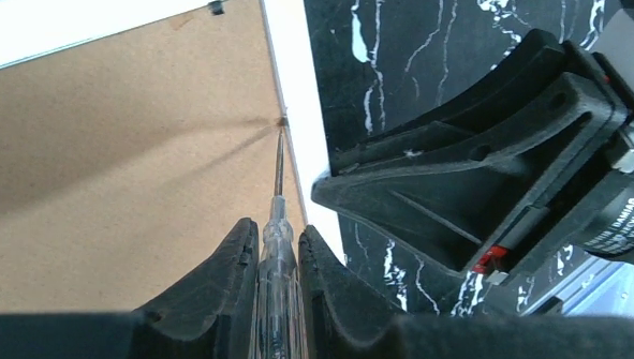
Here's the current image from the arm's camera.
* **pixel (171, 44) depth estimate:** 16.9cm
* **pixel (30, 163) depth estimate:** 15.5cm
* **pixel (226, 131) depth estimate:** 19.6cm
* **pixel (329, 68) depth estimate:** 24.1cm
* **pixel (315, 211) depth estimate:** 23.7cm
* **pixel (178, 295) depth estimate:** 8.4cm
